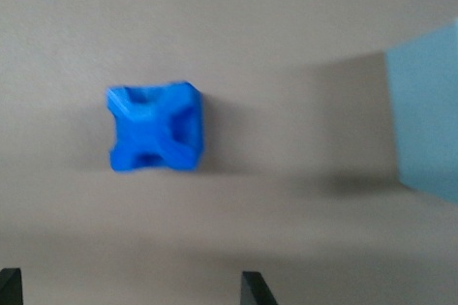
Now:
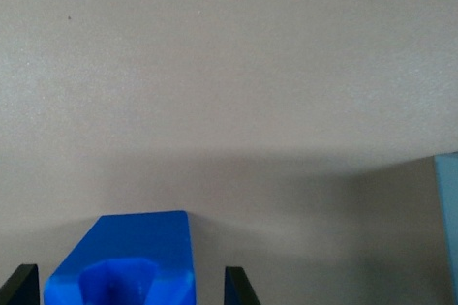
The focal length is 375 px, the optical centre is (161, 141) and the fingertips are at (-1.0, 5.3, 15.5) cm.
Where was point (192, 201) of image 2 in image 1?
[195, 73]
